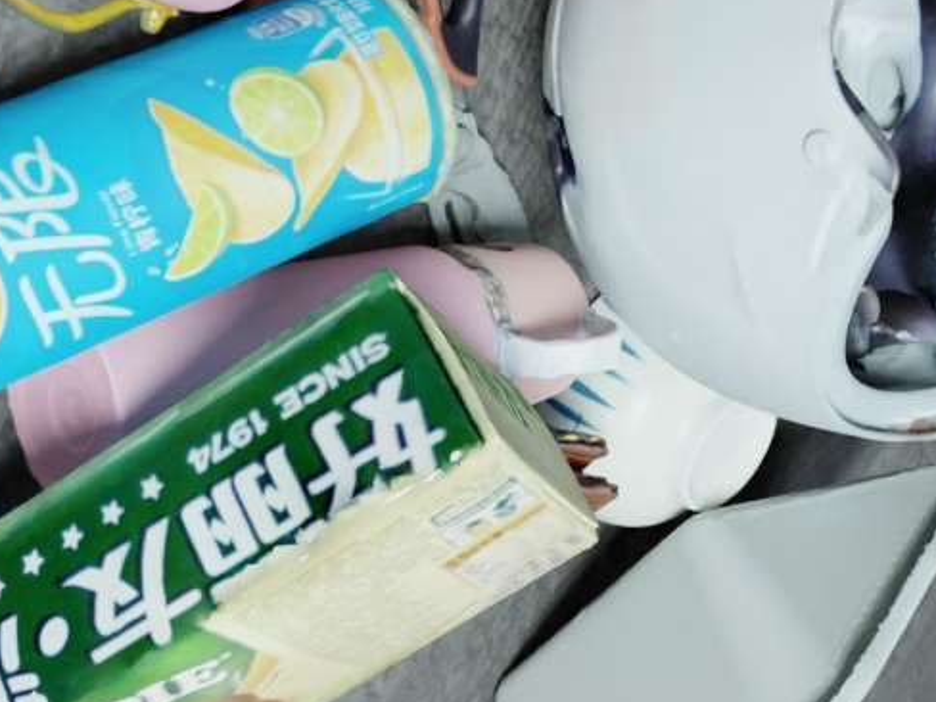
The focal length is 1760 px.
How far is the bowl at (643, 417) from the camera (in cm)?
75.5
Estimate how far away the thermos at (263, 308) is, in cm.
56.6
